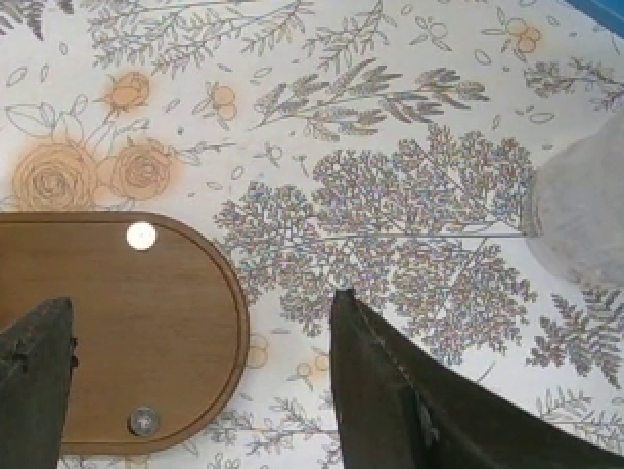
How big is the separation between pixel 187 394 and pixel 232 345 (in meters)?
0.027

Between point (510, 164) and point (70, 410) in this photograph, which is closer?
point (70, 410)

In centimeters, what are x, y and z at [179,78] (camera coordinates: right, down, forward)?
(-6.3, -7.4, 37.5)

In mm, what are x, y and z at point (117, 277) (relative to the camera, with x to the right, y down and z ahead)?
(-82, 18, 331)

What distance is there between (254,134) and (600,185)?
0.152 metres

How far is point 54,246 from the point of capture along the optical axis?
0.332 metres

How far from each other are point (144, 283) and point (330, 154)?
0.347ft

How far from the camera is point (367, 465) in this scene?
118 millimetres

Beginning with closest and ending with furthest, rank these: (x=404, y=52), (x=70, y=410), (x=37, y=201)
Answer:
(x=70, y=410)
(x=37, y=201)
(x=404, y=52)

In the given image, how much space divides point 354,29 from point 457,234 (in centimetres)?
10.7

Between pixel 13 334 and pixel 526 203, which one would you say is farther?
pixel 526 203

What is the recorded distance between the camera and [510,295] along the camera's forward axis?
1.212 ft

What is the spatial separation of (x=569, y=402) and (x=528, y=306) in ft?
0.144

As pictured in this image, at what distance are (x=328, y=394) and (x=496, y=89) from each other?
16.0 centimetres

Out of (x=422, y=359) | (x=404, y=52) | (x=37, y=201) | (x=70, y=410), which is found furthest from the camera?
(x=404, y=52)

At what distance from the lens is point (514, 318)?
368mm

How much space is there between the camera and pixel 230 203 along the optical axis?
367 millimetres

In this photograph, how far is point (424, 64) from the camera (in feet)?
1.261

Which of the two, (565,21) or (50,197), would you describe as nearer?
(50,197)

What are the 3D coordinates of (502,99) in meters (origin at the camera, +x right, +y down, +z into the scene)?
(0.087, -0.063, 0.384)

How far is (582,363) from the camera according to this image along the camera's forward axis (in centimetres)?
36.7

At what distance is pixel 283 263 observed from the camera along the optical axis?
365mm

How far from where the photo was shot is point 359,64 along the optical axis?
0.382 m
